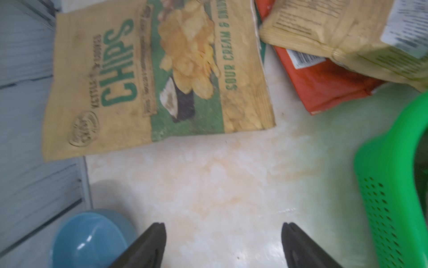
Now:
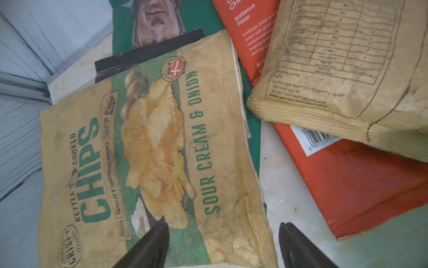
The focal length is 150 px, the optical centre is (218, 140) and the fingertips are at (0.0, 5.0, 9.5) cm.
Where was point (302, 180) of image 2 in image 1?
[289, 93]
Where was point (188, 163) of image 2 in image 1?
[216, 53]
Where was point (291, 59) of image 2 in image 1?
out of view
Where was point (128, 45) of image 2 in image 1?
out of view
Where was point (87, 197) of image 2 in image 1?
[113, 82]
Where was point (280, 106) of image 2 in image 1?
[282, 33]
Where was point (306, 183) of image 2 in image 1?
[294, 86]
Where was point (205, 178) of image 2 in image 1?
[228, 65]
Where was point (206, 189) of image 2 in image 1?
[228, 73]
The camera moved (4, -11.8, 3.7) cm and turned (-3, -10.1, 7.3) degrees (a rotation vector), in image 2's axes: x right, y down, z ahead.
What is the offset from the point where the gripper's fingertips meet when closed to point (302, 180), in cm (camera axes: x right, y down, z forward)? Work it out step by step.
Same point in image 1: (289, 93)
Lens distortion: small
Corrected for the turn = (289, 93) rotated by (3, 10.1, -7.3) degrees = (318, 67)
Disparity in y = 67 − 180 = -113 px
Pixels from centre = 67 − 140 = -73 px
Depth = (focal length × move down − pixels from centre × move ahead) ÷ disparity = (150 × (-11.8) − (-73) × 3.7) ÷ (-113) = (-1770 − (-270.1)) ÷ (-113) = -1499.9 ÷ (-113) = 13.3 cm
Right of the camera ≈ 7.4 cm
Down from the camera ≈ 3.3 cm
Offset = (right, down, depth) − fingertips = (7.4, 3.3, 13.3) − (0.0, 5.0, 9.5) = (7.4, -1.7, 3.8) cm
Would the fingertips close on that exact spot? no
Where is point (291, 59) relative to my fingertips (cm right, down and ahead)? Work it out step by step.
Same point in image 1: out of view, so can't triangulate
Depth ≈ 10.9 cm
Right of the camera ≈ 5.3 cm
Down from the camera ≈ -5.5 cm
Offset = (right, down, depth) − fingertips = (5.3, -5.5, 10.9) − (0.0, 5.0, 9.5) = (5.3, -10.5, 1.4) cm
Would the fingertips close on that exact spot? no
